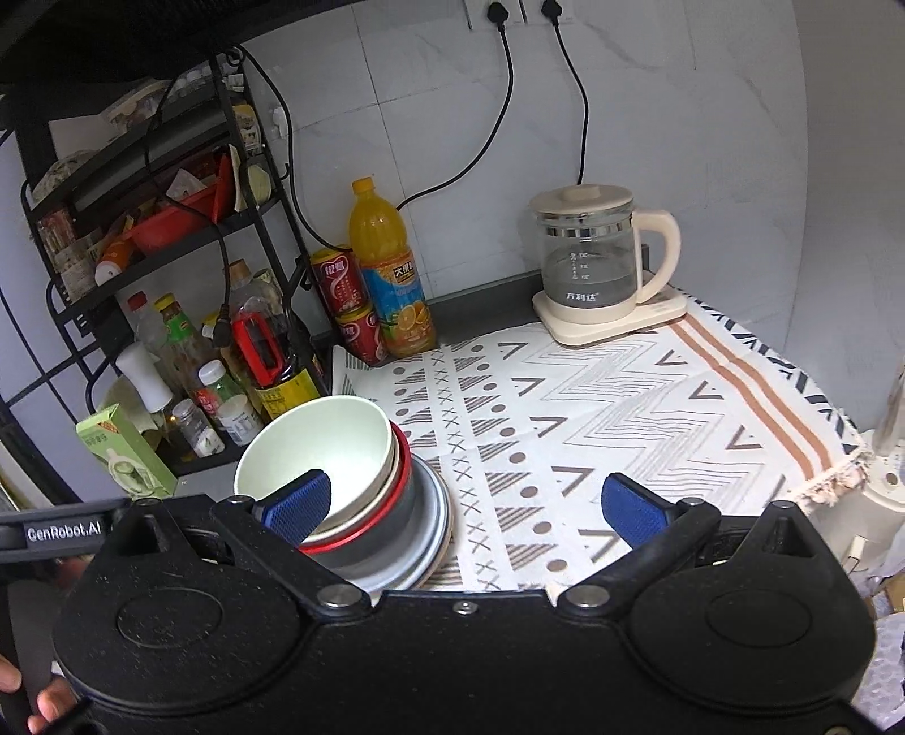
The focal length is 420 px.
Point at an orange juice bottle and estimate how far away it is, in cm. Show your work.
Pixel: (378, 238)
Edge pixels: (362, 275), (413, 258)
Size in pixels = sqrt((413 - 362)**2 + (275 - 258)**2) = 54 px
Physical size ~ 7.9 cm
Distance from the camera = focal length * physical size / size in pixels = 420 * 7.9 / 54 = 61.4 cm
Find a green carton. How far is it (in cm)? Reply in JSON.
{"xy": [111, 437], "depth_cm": 44.9}
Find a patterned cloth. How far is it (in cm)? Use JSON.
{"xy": [689, 406], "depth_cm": 46.0}
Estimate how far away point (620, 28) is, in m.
0.510
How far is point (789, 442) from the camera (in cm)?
37.6
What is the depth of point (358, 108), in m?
0.532
